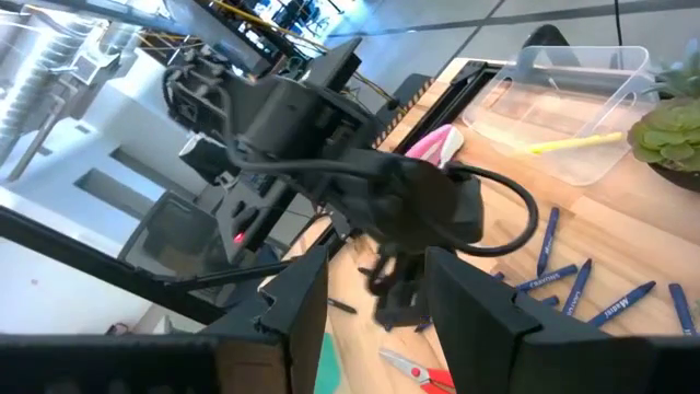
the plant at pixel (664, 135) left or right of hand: right
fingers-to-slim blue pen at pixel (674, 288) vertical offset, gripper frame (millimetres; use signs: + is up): -116
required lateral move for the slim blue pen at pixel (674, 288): right
